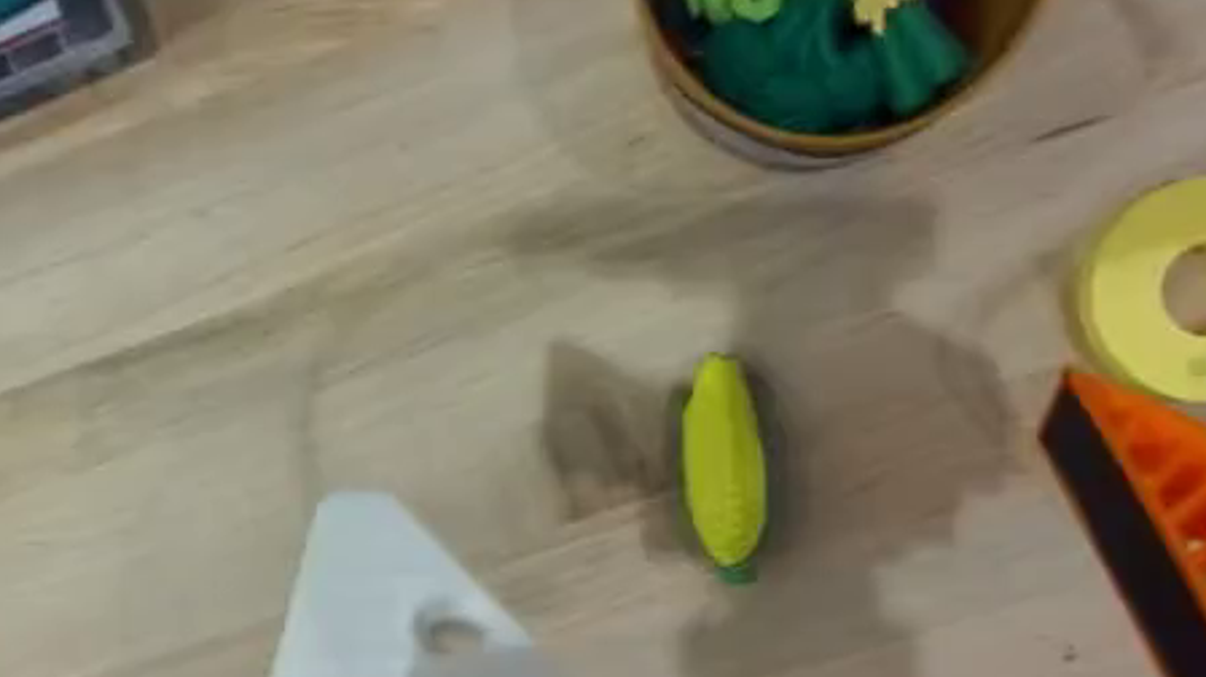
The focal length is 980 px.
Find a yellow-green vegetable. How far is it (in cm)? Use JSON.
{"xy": [726, 460], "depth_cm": 40.2}
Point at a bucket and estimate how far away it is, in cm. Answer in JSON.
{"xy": [842, 30], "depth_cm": 37.1}
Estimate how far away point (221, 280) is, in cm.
45.8
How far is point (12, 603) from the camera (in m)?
0.460
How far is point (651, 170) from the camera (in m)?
0.439
